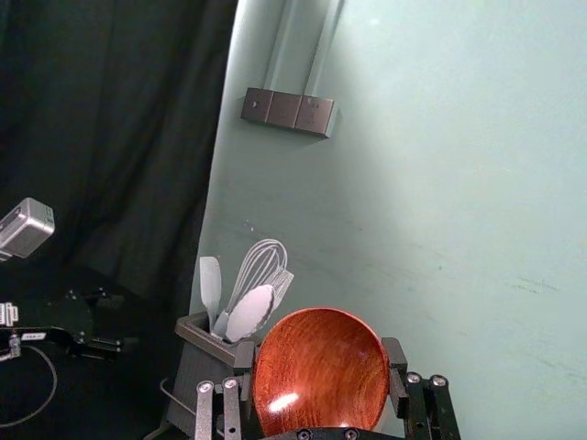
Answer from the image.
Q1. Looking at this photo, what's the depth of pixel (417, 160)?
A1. Somewhere near 82.0cm.

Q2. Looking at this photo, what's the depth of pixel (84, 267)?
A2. Somewhere near 89.2cm.

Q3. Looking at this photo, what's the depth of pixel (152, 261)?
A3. Somewhere near 100.5cm.

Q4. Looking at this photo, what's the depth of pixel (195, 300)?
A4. Somewhere near 109.8cm.

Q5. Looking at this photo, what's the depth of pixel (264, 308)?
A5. Somewhere near 36.6cm.

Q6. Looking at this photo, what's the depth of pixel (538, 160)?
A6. Somewhere near 71.6cm.

